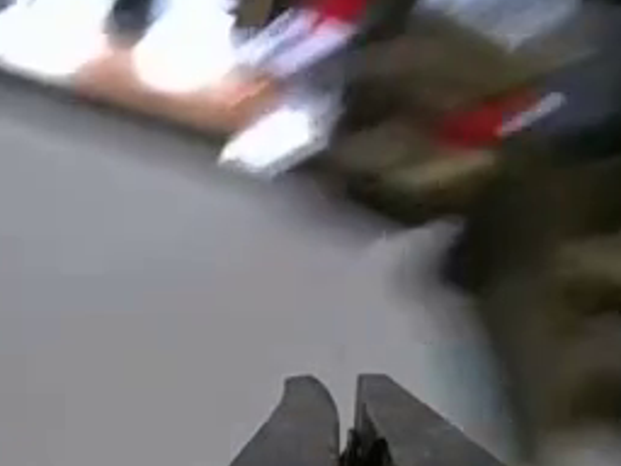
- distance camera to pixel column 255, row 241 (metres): 0.614
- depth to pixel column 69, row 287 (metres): 0.499
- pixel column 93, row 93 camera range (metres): 0.710
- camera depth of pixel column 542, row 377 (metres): 0.189
